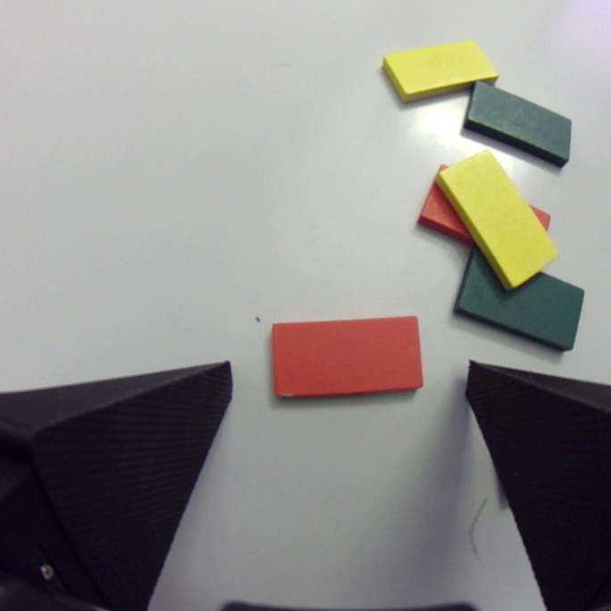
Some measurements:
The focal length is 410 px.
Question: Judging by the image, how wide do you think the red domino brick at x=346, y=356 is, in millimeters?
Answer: 21

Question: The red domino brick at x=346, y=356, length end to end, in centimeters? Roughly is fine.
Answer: 4

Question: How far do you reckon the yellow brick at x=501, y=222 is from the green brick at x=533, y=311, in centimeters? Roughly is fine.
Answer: 3

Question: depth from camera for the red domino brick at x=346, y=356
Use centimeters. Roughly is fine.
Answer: 11

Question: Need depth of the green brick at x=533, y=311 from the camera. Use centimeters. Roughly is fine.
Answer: 12

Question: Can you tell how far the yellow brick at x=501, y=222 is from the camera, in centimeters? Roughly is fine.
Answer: 12

